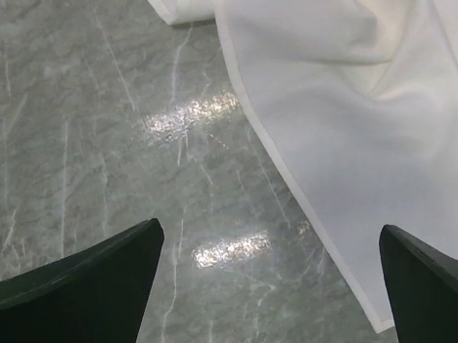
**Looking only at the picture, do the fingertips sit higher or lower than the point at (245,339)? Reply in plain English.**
In the picture, the fingertips appear higher than the point at (245,339).

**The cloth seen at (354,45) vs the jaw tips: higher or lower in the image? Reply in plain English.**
The cloth seen at (354,45) is higher in the image.

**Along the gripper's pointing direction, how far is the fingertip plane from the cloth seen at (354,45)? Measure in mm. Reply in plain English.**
The axial distance from the jaws to the cloth seen at (354,45) is 210 millimeters.

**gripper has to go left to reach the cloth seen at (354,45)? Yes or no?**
no

